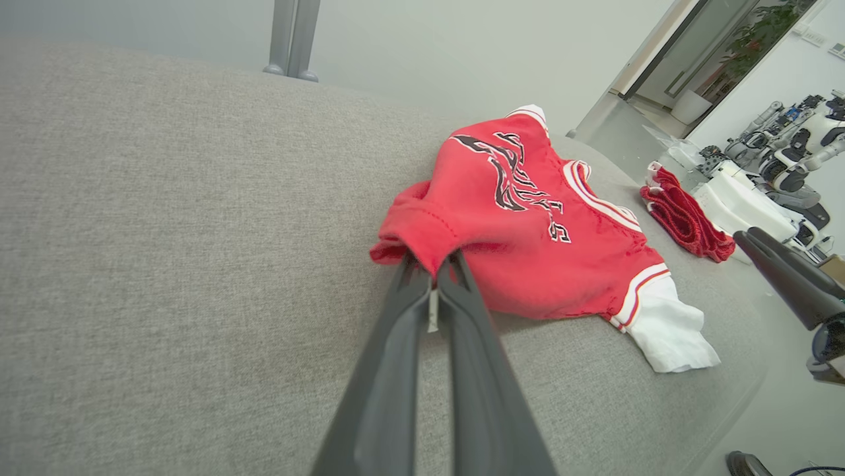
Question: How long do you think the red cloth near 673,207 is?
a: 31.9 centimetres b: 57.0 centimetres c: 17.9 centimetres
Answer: c

